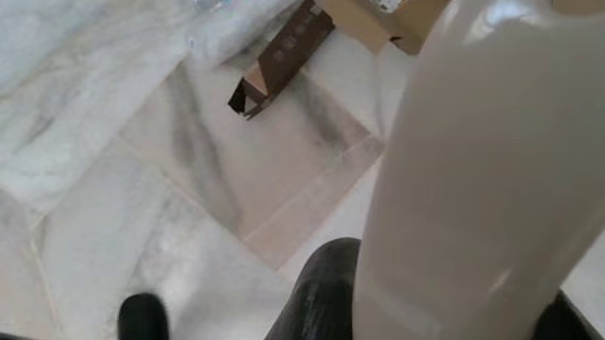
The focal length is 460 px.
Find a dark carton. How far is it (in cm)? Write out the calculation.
Position in the image: (278, 60)
Endpoints: (269, 42), (300, 68)
Size in the image = sqrt((300 - 269)^2 + (68 - 42)^2) = 40 px
Real size: about 5.6 cm
Distance from the camera = focal length * real size / size in the image = 460 * 5.6 / 40 = 64.4 cm
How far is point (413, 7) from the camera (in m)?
0.584
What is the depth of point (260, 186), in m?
0.689
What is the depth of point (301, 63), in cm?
67.3
